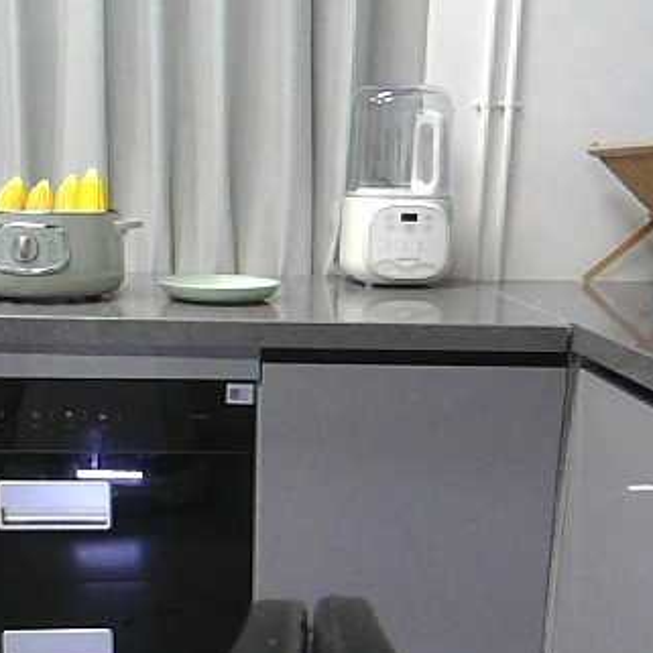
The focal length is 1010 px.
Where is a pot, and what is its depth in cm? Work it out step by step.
Position in the image: (35, 255)
Edge pixels: (39, 297), (43, 212)
Apparent size = √((43 − 39)² + (297 − 212)²) = 85 px
True size ≈ 12.6 cm
Distance = focal length × true size ÷ apparent size = 1010 × 12.6 ÷ 85 = 149.7 cm
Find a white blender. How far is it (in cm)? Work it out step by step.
Position in the image: (397, 228)
Edge pixels: (395, 88), (395, 283)
Apparent size = 283 − 88 = 195 px
True size ≈ 36.8 cm
Distance = focal length × true size ÷ apparent size = 1010 × 36.8 ÷ 195 = 190.6 cm
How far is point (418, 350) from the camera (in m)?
1.49
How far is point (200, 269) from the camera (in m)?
2.07
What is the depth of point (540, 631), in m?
1.62
